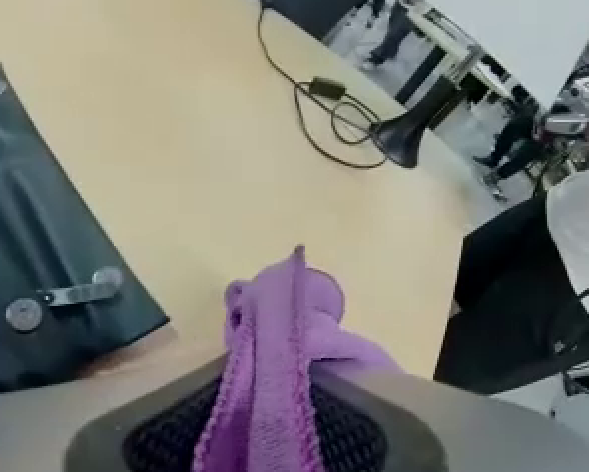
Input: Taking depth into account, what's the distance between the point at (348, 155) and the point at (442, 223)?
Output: 17.0cm
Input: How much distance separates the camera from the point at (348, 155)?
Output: 39.1cm
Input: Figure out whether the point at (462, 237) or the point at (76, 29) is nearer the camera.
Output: the point at (76, 29)
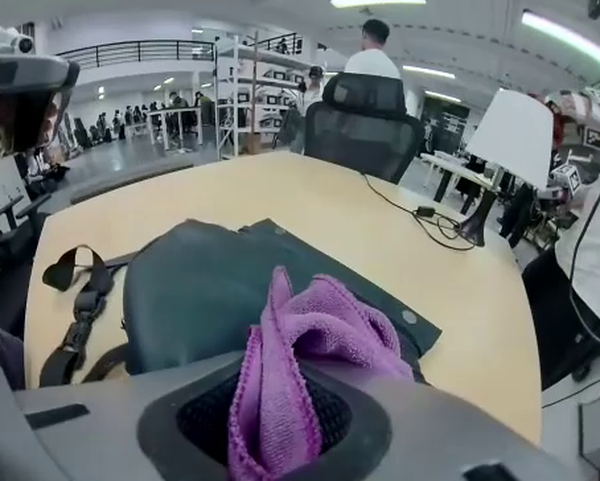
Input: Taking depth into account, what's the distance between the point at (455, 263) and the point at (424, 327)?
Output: 22.8cm
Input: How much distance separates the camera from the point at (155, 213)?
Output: 36.1cm
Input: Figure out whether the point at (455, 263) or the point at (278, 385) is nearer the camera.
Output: the point at (278, 385)
